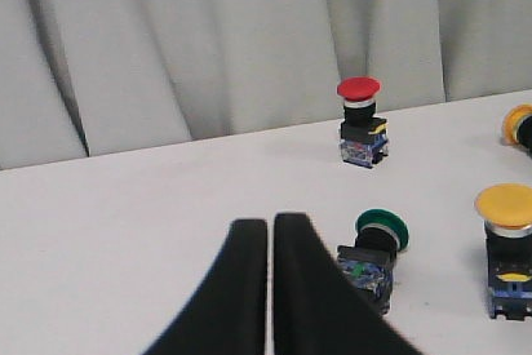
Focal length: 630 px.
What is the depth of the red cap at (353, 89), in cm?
54.2
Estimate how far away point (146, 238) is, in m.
0.524
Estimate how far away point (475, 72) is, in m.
0.665
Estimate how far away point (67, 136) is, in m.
0.676
